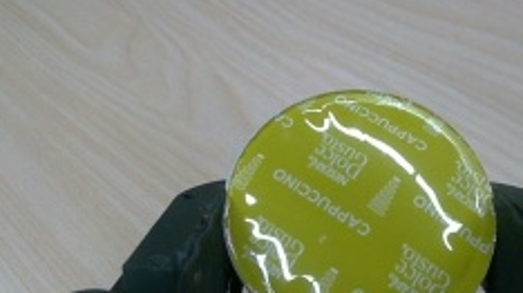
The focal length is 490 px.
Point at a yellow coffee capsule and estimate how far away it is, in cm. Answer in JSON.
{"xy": [358, 224], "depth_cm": 8.7}
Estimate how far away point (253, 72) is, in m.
0.22
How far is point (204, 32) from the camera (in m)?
0.23
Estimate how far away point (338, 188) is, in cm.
8.9
